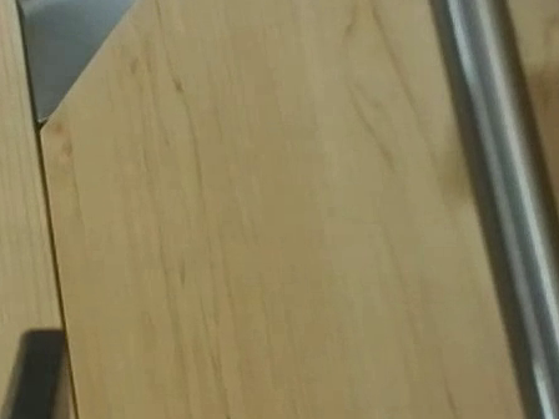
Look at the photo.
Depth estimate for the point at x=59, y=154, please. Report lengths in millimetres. about 467 mm
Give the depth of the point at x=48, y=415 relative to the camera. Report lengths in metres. about 0.122 m
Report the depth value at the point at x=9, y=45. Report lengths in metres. about 0.495 m
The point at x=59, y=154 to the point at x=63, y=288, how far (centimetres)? about 7.1 cm
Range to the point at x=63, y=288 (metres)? about 0.454 m
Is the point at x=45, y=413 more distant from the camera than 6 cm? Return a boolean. true
